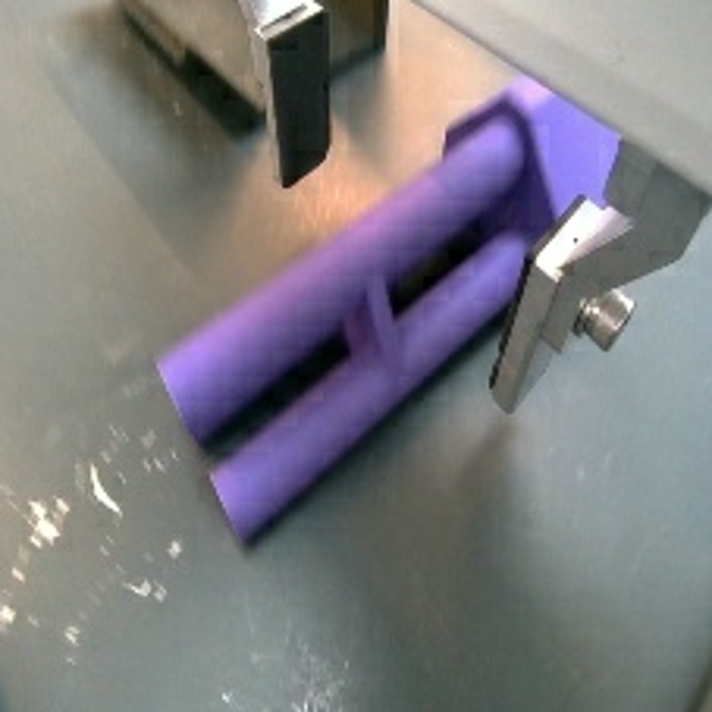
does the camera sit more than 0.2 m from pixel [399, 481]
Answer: No
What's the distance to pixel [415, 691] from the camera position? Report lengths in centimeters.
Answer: Roughly 11.5 cm from the viewpoint.
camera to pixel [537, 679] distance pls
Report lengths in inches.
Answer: The depth is 4.6 in.
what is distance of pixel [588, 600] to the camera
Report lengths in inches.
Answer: It's roughly 4.9 in from the lens.
